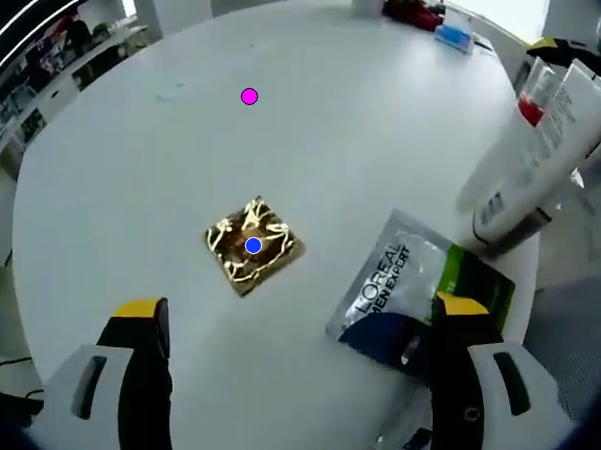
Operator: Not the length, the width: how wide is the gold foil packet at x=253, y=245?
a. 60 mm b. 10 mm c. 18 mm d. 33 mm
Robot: a
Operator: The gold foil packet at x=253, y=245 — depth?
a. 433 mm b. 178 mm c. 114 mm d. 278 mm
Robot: b
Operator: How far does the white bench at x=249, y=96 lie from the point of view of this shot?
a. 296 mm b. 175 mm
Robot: a
